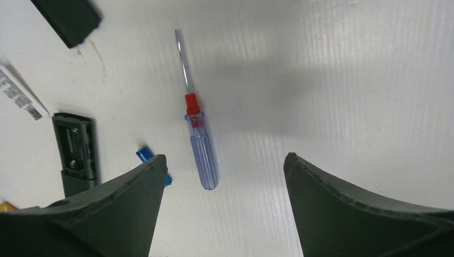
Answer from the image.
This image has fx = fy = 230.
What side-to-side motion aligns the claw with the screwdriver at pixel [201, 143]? 2 centimetres left
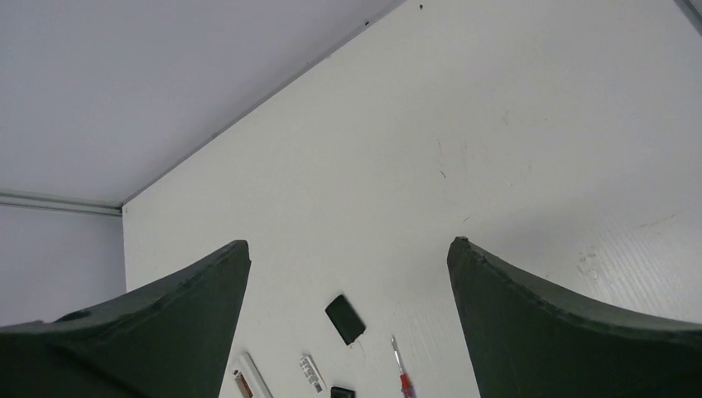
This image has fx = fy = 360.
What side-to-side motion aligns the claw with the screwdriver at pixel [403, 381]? 7 centimetres right
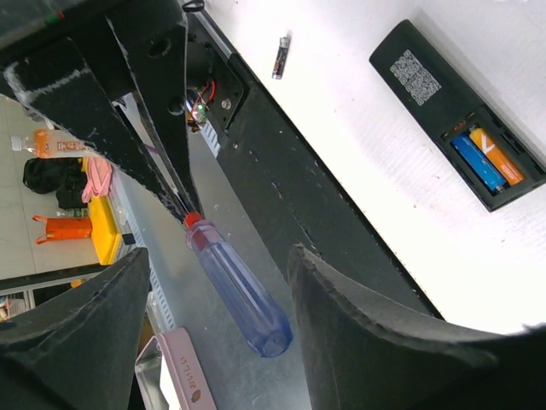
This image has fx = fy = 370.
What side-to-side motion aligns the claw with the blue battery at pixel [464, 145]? 17 centimetres right
